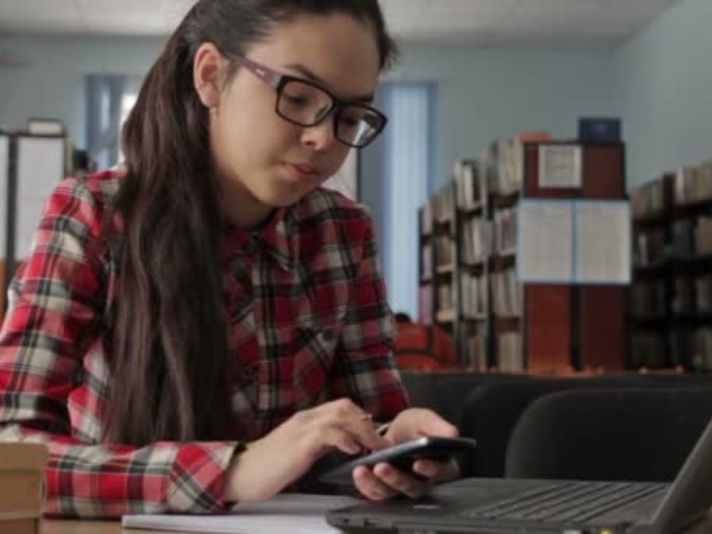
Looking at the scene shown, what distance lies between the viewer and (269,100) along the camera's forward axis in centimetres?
129

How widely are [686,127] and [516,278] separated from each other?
3.26 metres

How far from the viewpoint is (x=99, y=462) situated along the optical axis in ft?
3.82

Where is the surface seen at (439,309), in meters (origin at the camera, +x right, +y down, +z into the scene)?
(0.71, 0.37, 11.83)

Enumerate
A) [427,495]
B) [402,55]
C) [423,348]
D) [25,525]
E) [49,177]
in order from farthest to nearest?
[49,177], [423,348], [402,55], [427,495], [25,525]

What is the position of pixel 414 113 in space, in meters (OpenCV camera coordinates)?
(0.56, -1.48, 13.34)

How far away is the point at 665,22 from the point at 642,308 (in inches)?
99.1

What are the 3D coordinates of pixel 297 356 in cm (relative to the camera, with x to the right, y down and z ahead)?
(-6, 10, 149)

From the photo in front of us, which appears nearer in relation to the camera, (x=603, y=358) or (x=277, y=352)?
(x=277, y=352)

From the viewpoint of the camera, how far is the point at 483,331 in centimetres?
1001

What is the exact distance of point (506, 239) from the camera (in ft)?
29.1

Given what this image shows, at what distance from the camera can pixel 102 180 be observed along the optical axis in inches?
54.7

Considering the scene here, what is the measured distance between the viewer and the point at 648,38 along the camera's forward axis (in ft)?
40.3

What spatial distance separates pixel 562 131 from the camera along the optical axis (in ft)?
43.3

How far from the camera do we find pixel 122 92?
13088mm

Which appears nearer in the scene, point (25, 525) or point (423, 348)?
point (25, 525)

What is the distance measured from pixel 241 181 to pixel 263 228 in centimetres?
9

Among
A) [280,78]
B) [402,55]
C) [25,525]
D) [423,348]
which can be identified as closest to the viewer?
[25,525]

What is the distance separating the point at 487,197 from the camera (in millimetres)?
9582

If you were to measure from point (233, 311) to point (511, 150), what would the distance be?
7099 mm

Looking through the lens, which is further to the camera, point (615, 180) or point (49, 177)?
point (49, 177)

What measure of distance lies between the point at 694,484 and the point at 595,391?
0.67m

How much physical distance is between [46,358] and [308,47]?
378mm
